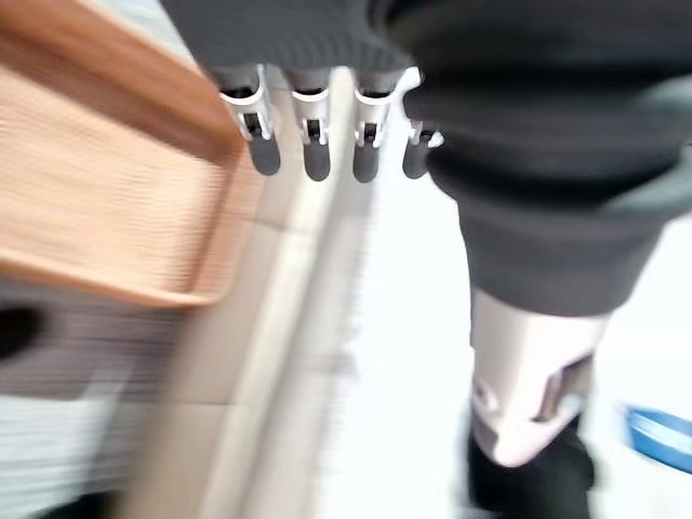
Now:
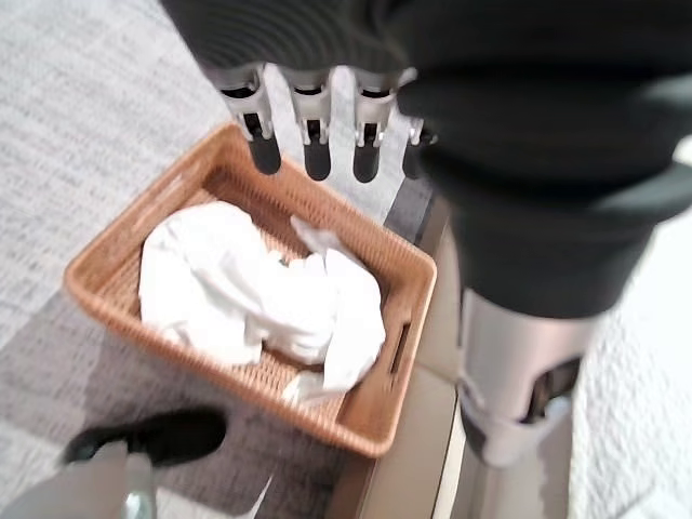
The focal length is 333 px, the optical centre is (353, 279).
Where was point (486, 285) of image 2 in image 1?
on the gripper
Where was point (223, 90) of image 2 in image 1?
on the gripper
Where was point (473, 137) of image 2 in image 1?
on the gripper
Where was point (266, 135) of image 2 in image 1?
on the gripper
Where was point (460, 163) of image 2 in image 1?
on the gripper
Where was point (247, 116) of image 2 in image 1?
on the gripper
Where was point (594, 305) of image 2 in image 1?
on the gripper
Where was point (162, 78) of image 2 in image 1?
out of view
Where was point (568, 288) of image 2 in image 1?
on the gripper
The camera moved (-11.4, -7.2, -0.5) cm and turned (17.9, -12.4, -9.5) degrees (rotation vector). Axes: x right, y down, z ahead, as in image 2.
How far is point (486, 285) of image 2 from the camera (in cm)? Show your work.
Same point in image 1: it moves with the camera, so can't triangulate
Estimated depth ≈ 7.0 cm
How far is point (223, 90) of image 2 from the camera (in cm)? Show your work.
Same point in image 1: it moves with the camera, so can't triangulate
Estimated depth ≈ 11.6 cm
